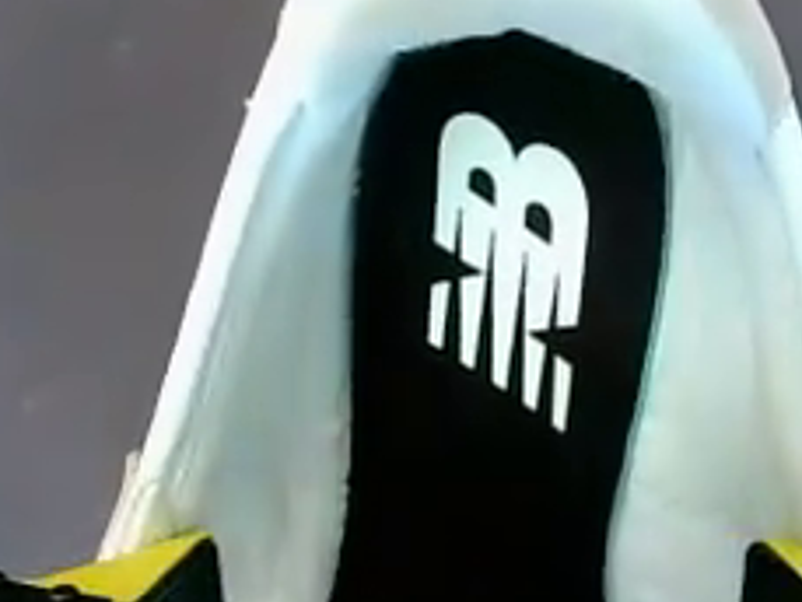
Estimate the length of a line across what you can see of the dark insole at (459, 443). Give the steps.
True size ≈ 5.3 cm
Edges: (351, 440), (624, 449)
Size in the image = √((624 − 351)² + (449 − 440)²) = 273 px
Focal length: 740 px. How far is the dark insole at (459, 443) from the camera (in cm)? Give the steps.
Distance = focal length × true size / size in the image = 740 × 5.3 / 273 = 14.4 cm
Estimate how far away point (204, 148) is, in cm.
18.0
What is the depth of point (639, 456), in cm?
13.5
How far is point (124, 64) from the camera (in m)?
0.178
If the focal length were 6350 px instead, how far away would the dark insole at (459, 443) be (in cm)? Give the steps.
Distance = focal length × true size / size in the image = 6350 × 5.3 / 273 = 123.3 cm
